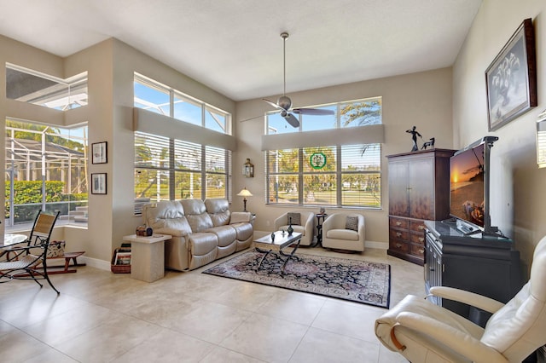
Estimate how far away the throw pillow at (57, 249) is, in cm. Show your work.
Edge pixels: (47, 249), (65, 249)
Physical size ≈ 28.6 cm
Size in pixels = 65 − 47 = 18 px
Focal length ≈ 260 px
Depth = focal length × physical size ÷ size in pixels = 260 × 28.6 ÷ 18 = 413.1 cm
